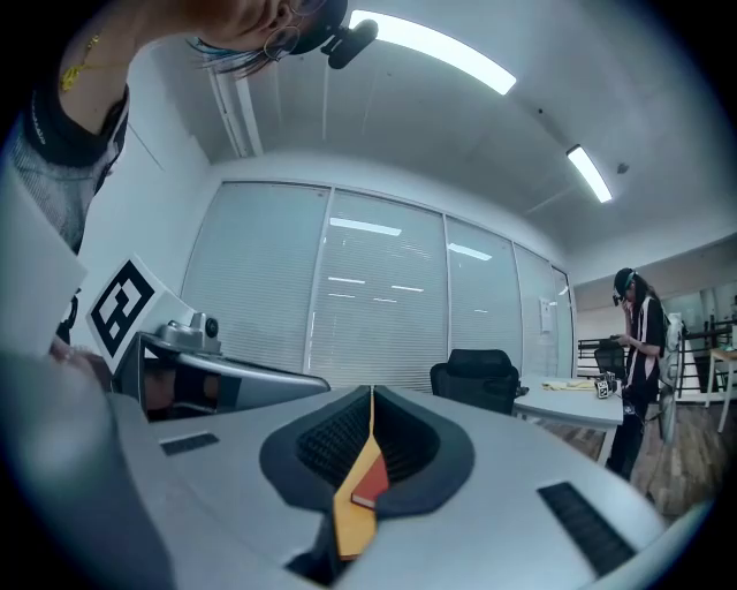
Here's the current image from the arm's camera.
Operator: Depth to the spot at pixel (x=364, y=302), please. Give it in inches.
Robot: 50.6 inches
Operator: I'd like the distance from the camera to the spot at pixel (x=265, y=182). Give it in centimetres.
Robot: 126.3 centimetres
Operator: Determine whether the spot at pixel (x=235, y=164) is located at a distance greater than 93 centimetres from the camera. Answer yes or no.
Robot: yes
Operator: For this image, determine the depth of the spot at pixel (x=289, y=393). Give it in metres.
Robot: 0.096 metres
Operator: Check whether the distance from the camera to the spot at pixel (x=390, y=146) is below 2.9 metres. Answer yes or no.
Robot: yes
